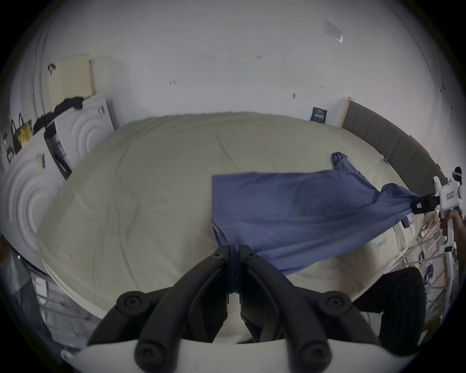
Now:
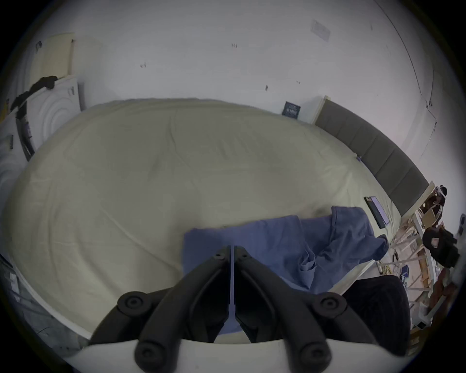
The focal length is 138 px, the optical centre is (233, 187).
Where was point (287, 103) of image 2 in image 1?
[314, 108]
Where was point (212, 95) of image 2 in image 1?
[245, 107]
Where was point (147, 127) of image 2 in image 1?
[201, 147]
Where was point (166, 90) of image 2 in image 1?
[200, 105]
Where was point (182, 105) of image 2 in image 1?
[222, 121]
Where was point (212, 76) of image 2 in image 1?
[242, 89]
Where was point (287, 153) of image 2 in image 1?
[325, 165]
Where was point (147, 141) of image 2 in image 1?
[209, 162]
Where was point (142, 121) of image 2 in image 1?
[193, 141]
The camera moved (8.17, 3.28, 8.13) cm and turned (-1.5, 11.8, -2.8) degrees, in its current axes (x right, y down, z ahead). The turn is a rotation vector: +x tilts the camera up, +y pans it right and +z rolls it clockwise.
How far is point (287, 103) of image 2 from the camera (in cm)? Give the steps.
In image 1: (314, 108)
Lens distortion: too large to triangulate
Depth ≈ 102.4 cm
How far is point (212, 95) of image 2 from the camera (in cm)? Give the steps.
In image 1: (245, 107)
Lens distortion: too large to triangulate
Depth ≈ 89.3 cm
